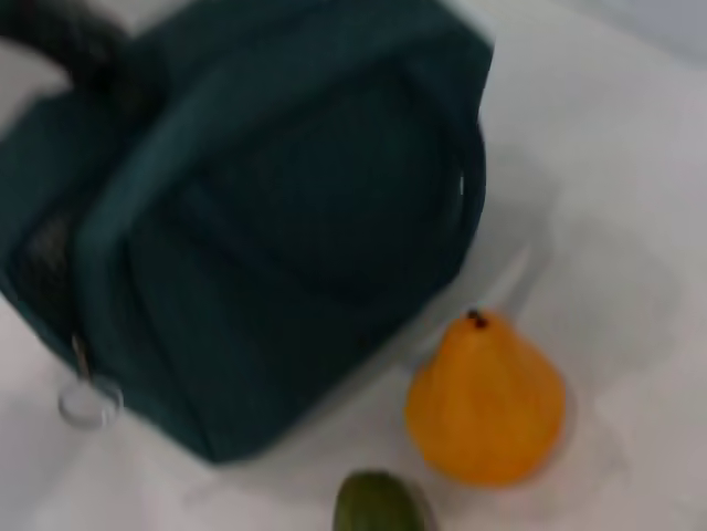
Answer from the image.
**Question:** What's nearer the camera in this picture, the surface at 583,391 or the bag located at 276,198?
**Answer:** bag located at 276,198

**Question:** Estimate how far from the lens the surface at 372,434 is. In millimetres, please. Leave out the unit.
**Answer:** 359

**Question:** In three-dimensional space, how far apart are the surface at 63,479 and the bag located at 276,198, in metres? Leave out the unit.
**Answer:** 0.223

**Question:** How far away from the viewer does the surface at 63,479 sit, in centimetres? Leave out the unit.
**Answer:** 37.8

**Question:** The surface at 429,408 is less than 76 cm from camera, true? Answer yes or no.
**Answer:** Yes.

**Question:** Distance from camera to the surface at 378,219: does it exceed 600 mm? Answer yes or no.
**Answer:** No.

